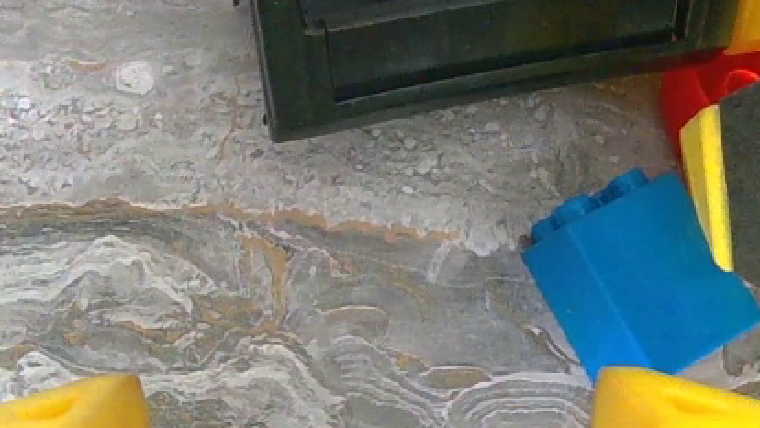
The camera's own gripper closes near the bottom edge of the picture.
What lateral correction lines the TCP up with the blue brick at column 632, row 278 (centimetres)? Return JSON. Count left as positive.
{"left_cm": -5.9}
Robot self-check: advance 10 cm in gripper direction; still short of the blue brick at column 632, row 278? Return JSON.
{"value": false}
